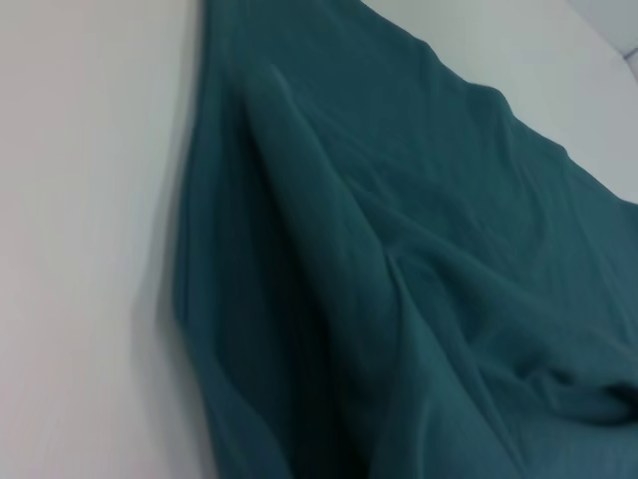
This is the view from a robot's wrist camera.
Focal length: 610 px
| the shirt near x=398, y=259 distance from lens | 314 mm |
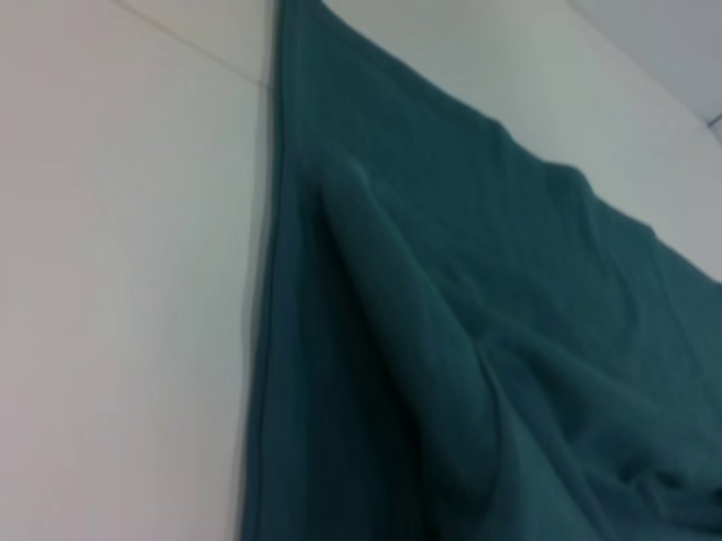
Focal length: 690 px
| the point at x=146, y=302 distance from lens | 222 mm |
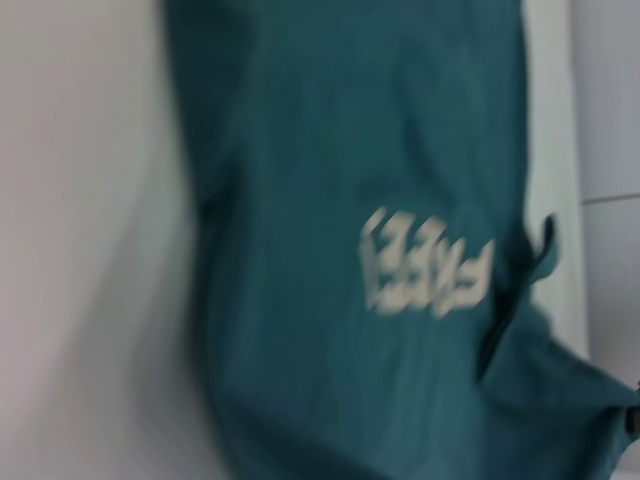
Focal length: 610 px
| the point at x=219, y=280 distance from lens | 208 mm |
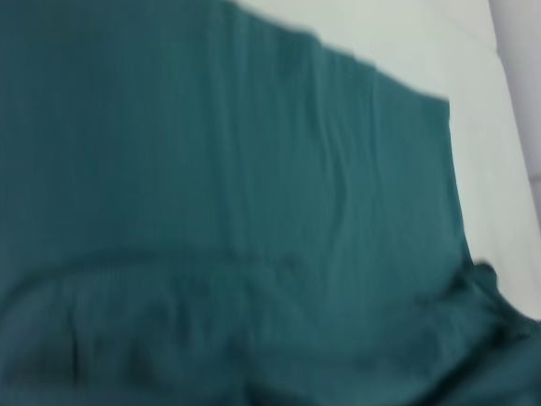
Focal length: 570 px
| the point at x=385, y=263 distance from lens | 477 mm |
